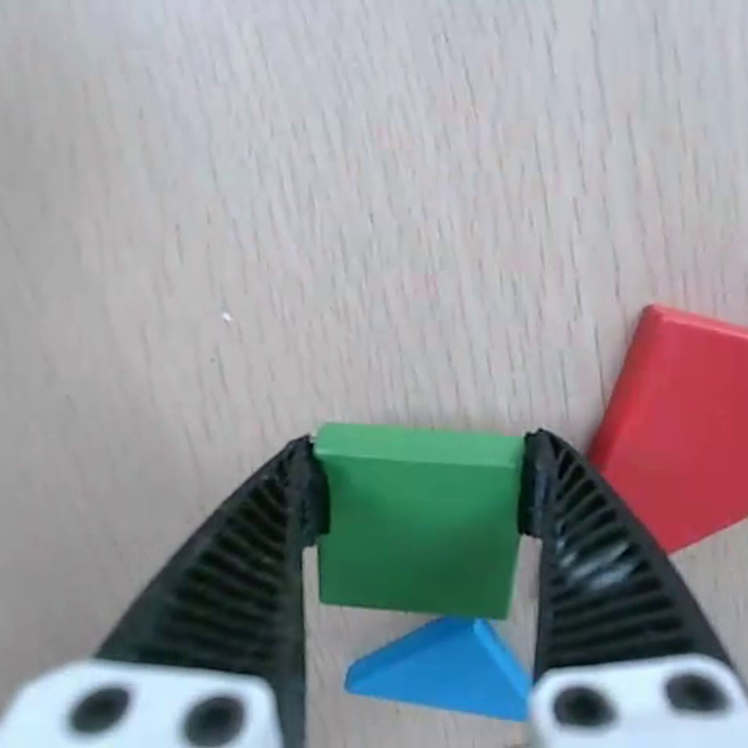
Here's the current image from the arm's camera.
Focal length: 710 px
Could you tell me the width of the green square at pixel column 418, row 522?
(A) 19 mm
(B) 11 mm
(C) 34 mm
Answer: C
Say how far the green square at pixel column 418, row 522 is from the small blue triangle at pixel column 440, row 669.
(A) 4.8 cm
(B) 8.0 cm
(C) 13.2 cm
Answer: A
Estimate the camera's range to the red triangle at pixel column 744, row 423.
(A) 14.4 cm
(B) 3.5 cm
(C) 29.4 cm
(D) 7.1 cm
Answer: A
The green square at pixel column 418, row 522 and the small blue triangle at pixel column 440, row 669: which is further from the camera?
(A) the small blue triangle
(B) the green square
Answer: A
